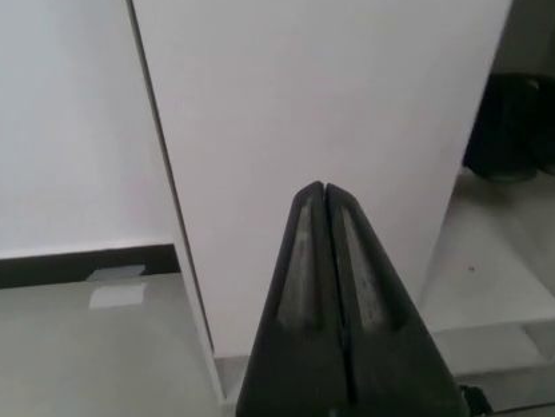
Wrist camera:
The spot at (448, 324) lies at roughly 0.638 m from the camera.
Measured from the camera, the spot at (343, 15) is 0.347 m away.
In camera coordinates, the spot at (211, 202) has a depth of 0.462 m.
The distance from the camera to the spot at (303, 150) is 0.440 m.
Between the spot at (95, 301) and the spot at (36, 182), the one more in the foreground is the spot at (36, 182).
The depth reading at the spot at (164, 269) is 0.847 m.
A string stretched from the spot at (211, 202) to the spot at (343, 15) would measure 0.225 m.
